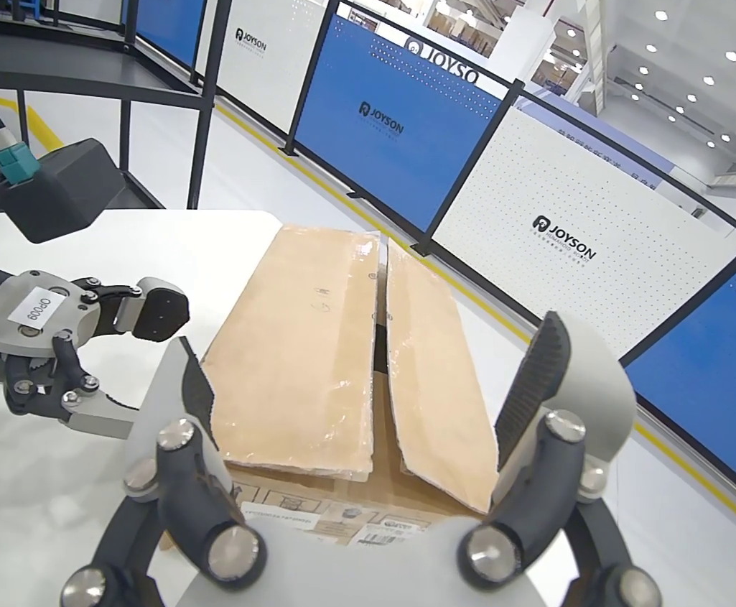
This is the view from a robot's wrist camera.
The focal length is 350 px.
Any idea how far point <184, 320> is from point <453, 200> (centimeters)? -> 231
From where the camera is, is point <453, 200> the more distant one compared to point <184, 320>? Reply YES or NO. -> YES.
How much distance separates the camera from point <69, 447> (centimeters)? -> 31
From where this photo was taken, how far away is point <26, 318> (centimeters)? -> 22
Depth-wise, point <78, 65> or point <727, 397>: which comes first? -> point <78, 65>
